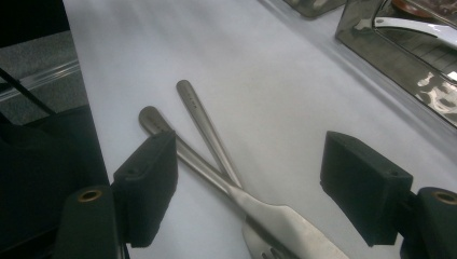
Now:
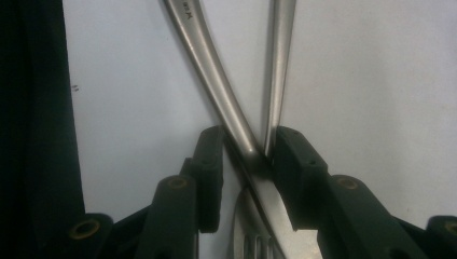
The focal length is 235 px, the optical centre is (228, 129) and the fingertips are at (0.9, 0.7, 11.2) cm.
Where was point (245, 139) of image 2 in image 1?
[226, 184]
